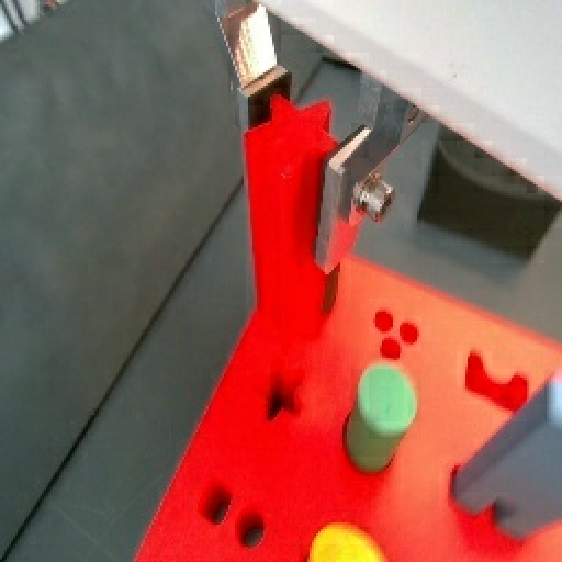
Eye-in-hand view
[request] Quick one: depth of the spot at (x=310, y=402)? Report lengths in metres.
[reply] It's 0.248m away.
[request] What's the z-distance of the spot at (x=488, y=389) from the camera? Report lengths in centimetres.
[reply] It's 25.4cm away.
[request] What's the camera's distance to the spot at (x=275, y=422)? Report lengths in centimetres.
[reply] The camera is 24.1cm from the spot at (x=275, y=422).
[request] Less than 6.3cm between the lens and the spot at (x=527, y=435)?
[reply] No.
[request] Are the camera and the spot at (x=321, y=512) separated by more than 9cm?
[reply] Yes.
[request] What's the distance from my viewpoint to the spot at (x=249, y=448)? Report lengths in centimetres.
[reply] Around 23.4cm.
